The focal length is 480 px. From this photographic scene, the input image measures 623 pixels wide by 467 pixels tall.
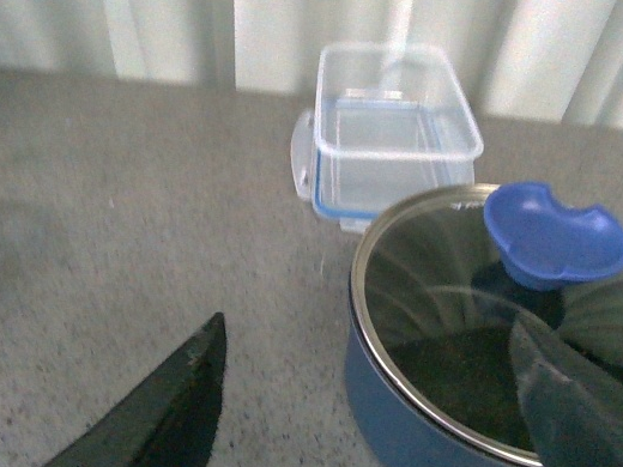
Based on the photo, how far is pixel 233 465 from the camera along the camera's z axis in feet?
0.904

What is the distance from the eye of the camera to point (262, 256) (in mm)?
410

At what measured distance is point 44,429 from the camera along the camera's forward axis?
0.289m

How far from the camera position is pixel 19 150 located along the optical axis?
0.534 metres

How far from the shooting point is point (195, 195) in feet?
1.561

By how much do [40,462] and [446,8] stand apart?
522 mm

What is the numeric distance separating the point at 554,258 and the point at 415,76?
383 mm

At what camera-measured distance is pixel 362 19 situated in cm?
52.1

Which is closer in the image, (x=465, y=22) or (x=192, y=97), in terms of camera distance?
(x=465, y=22)

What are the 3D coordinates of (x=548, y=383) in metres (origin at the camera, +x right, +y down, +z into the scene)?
(0.042, 0.027, 0.085)

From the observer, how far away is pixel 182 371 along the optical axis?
0.266ft

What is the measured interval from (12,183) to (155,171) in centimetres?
13.9

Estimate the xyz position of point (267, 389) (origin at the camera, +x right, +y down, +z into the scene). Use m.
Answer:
(-0.028, 0.102, 0.313)

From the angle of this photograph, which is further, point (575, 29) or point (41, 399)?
point (575, 29)

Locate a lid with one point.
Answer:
[447,315]

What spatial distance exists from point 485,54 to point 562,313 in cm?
40.4

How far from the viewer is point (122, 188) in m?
0.483

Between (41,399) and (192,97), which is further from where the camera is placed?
(192,97)
